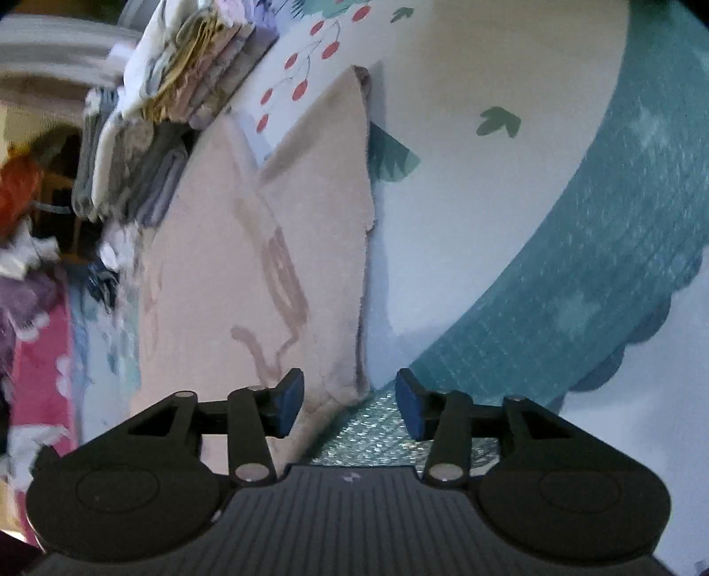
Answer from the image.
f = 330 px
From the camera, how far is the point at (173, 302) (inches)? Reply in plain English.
The z-distance from the camera to the point at (173, 302) is 16.0in.
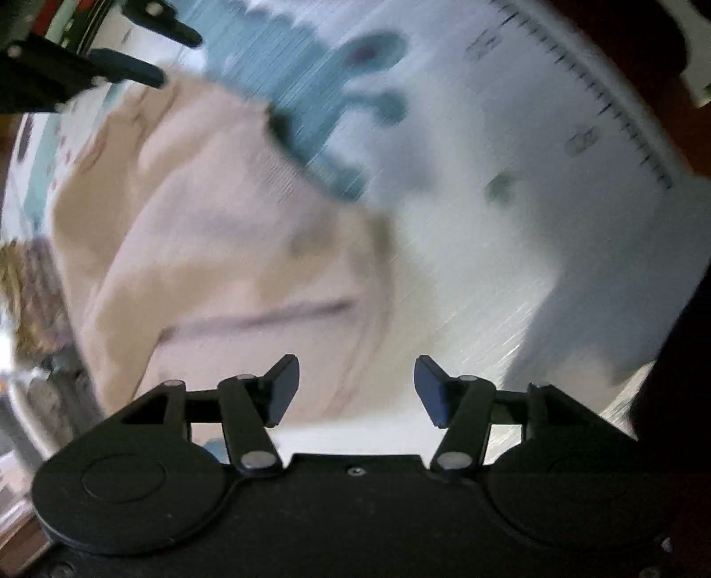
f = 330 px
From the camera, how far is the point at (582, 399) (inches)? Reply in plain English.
The z-distance from the camera to the point at (582, 399) is 8.3in.
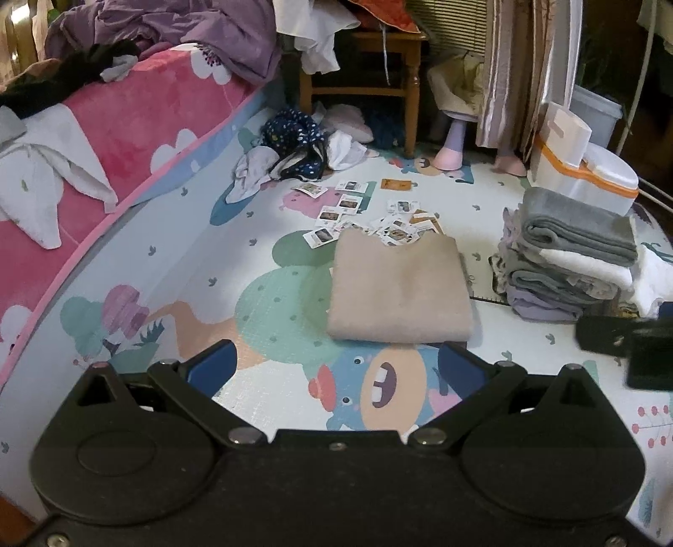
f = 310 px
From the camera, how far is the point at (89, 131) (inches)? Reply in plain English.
The z-distance from the camera to the point at (89, 131) is 15.7in.
